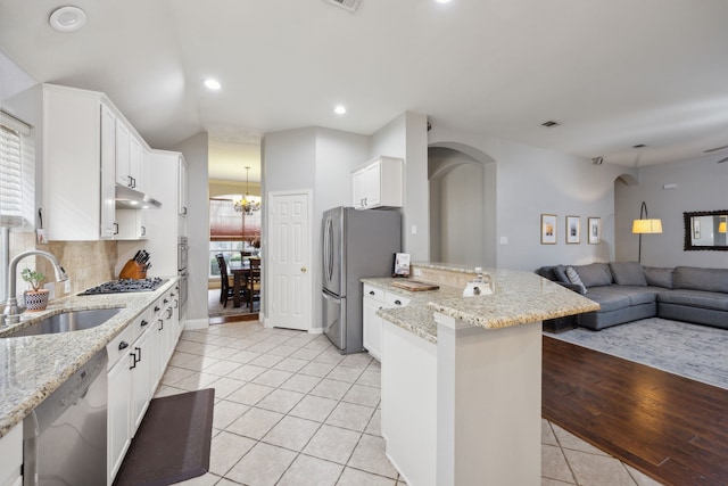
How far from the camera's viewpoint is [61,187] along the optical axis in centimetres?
209

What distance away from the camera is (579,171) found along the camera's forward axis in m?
5.84

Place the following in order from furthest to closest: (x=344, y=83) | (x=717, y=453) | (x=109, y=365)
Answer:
(x=344, y=83), (x=717, y=453), (x=109, y=365)

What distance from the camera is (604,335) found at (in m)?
4.15

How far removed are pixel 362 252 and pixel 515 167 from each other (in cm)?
324

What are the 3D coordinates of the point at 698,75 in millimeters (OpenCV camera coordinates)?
(3338, -1666, 3047)

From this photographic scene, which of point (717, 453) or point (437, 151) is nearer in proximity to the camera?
point (717, 453)

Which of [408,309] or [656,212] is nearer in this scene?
[408,309]

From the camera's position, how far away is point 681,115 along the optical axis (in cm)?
399

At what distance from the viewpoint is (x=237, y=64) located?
285cm

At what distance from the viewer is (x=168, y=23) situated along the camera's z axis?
2.31 meters

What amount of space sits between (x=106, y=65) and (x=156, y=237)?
1.88 m

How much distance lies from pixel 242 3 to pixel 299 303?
3.42m

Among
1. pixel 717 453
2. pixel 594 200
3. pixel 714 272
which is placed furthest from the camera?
pixel 594 200

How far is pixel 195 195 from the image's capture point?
14.7 feet

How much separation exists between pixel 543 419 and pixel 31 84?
418 cm

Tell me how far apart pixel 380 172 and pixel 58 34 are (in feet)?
9.32

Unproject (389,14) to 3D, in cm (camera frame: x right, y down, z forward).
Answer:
(18, -165, 221)

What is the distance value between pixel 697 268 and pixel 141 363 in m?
8.03

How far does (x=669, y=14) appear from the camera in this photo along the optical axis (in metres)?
2.23

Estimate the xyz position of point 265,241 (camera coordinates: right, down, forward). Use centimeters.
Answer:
(-151, -2, 470)

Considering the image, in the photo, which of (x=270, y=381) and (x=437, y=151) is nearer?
(x=270, y=381)

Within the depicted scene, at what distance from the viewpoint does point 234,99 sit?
354 centimetres
